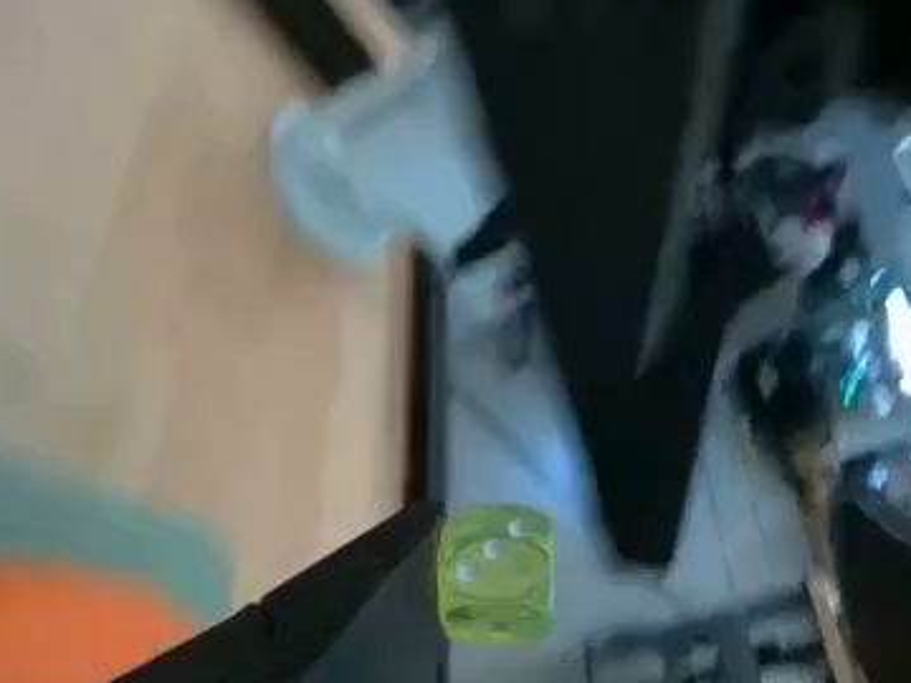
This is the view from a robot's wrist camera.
Relative to the camera, the tiny green die at column 497, row 575 sits at a depth of 4 inches.
